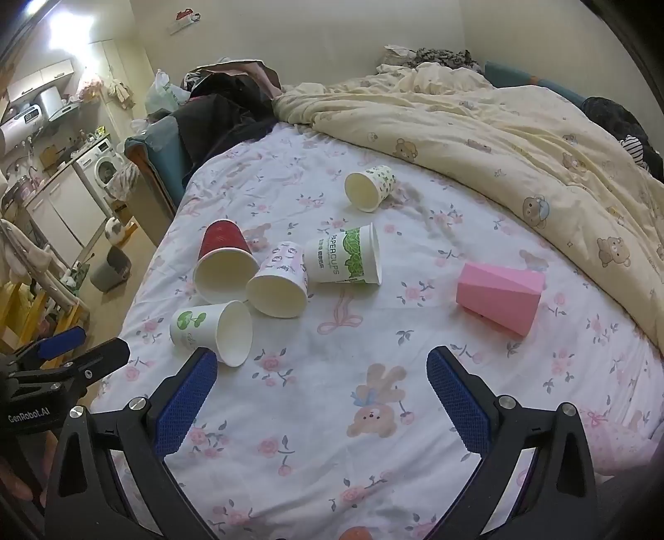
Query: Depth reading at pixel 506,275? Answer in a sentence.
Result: Looking through the camera, pixel 506,275 is about 215 millimetres away.
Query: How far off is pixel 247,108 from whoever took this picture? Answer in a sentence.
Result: The estimated depth of pixel 247,108 from the camera is 948 millimetres.
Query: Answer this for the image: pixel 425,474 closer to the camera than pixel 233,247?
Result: yes
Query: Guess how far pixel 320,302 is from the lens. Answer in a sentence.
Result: The depth of pixel 320,302 is 309 millimetres.
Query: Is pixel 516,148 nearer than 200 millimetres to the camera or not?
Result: no
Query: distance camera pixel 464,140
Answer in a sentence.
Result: The distance between the lens and pixel 464,140 is 391 millimetres.
